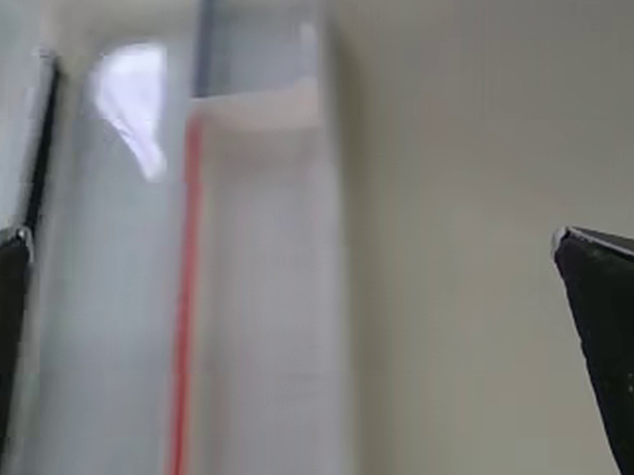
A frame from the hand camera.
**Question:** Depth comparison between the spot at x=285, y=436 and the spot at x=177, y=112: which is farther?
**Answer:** the spot at x=177, y=112

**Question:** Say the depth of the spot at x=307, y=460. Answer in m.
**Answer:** 0.170 metres

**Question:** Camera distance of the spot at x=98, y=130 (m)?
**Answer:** 0.229 metres

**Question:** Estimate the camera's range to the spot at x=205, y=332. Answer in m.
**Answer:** 0.191 metres

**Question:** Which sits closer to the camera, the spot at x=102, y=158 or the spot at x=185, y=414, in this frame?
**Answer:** the spot at x=185, y=414

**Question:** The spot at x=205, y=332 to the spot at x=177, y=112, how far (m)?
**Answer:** 0.073 metres

